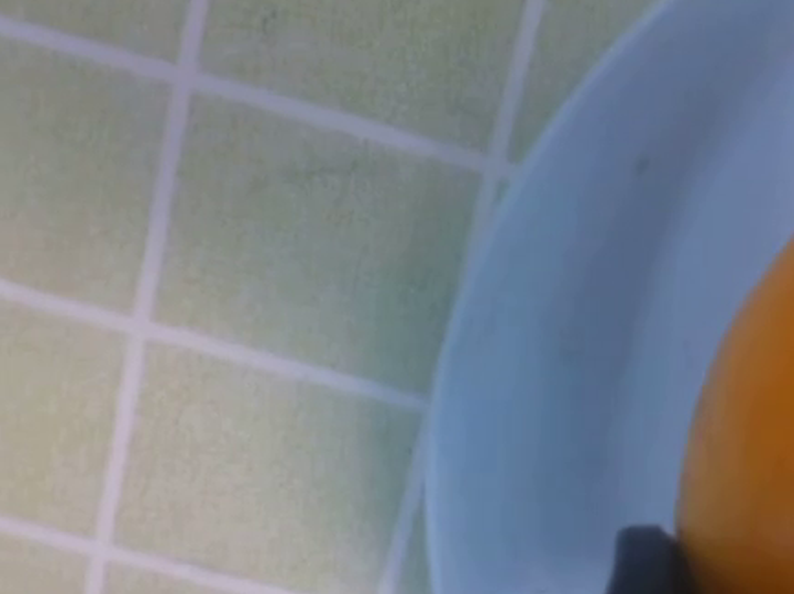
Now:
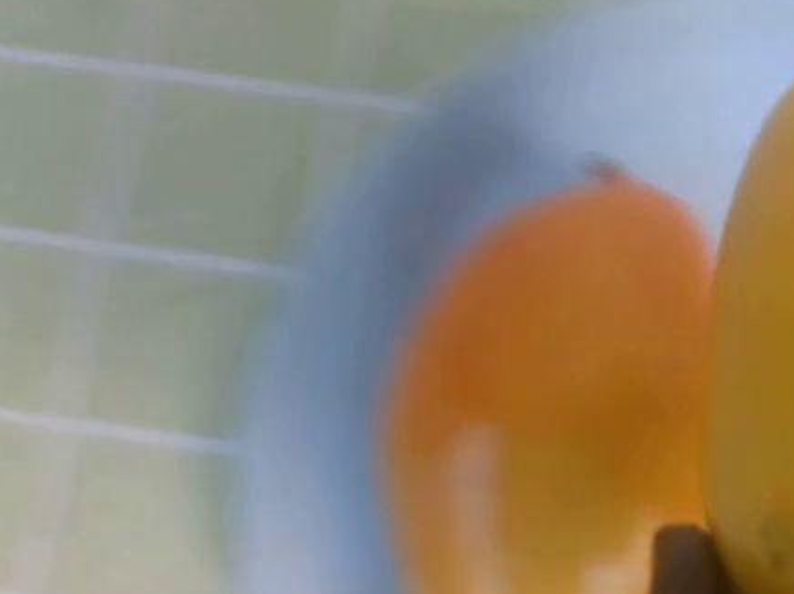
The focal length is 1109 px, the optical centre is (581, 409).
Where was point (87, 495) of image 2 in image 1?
[140, 390]
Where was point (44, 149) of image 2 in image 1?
out of view
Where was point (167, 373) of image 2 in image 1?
[262, 234]
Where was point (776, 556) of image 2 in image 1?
moved
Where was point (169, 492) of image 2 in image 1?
[257, 399]
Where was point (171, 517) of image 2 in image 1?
[258, 433]
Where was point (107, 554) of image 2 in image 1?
[167, 471]
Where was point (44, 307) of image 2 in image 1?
[83, 114]
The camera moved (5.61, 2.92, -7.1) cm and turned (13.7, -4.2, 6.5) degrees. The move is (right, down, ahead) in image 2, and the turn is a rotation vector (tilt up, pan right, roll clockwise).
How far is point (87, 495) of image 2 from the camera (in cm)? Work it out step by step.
In image 1: (140, 390)
Lens distortion: small
Without the rotation = (140, 390) rotated by (-13.7, 4.2, -6.5) degrees = (236, 702)
Shift in y = 702 - 495 = 207 px
Pixels from centre = 702 - 409 = 293 px
Depth = (focal length × move down - pixels from centre × move ahead) / shift = (1109 × 2.92 - 293 × (-7.1)) / 207 = (3238.28 - (-2080.3)) / 207 = 5318.58 / 207 = 25.7 cm
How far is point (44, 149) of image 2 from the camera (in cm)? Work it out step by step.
In image 1: out of view, so can't triangulate
Depth by eye ≈ 26.1 cm
